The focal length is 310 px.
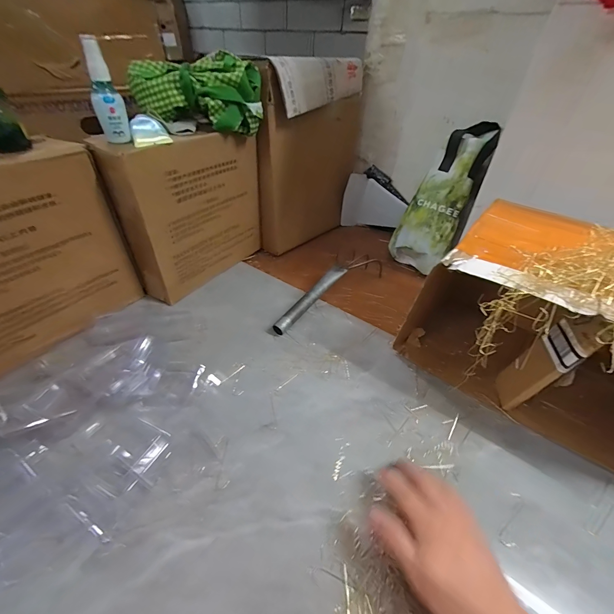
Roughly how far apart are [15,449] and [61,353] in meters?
0.180

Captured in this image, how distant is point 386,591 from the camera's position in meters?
0.293

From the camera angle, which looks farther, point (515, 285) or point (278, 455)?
point (278, 455)

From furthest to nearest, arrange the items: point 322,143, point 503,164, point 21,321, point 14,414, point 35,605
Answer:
point 322,143 > point 503,164 > point 21,321 > point 14,414 > point 35,605

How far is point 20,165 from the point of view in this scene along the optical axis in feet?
1.285

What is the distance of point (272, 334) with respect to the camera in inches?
21.70

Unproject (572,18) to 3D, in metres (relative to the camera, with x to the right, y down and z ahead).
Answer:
(0.379, -0.410, 0.436)

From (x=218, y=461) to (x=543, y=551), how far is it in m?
0.373

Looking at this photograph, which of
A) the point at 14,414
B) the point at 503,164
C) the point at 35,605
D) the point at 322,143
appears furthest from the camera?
the point at 322,143

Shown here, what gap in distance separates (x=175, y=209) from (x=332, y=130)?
0.402 metres

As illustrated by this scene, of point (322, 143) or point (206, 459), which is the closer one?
point (206, 459)

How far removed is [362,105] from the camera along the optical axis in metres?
0.800

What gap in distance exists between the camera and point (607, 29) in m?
0.422

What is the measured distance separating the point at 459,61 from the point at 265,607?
3.072 ft

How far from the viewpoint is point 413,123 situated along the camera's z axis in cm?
74.2

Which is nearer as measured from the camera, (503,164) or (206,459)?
(206,459)

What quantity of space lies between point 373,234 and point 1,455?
33.75 inches

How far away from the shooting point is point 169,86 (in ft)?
1.681

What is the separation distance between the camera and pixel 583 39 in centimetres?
43.9

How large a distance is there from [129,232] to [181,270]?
0.105m

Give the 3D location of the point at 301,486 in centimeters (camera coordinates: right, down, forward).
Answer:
(-0.7, 21.1, 36.0)

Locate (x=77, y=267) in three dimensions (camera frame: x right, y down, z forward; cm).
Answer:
(-36.2, -6.3, 48.3)

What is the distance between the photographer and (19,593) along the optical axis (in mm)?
282
